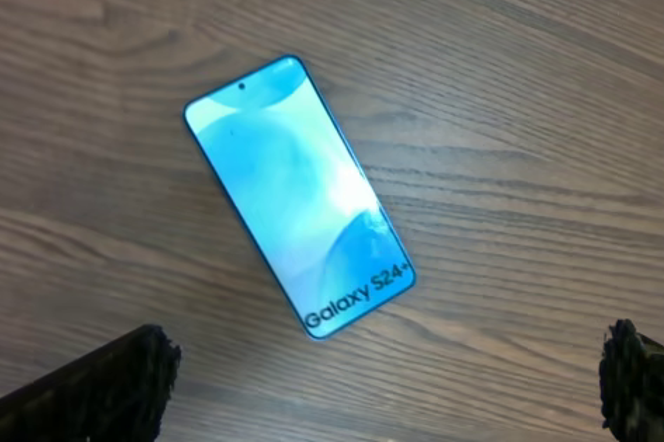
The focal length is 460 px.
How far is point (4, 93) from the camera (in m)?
0.250
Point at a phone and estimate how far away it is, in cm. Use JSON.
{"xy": [263, 125], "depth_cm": 26.7}
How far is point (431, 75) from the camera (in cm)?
29.6
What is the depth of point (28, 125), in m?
0.252
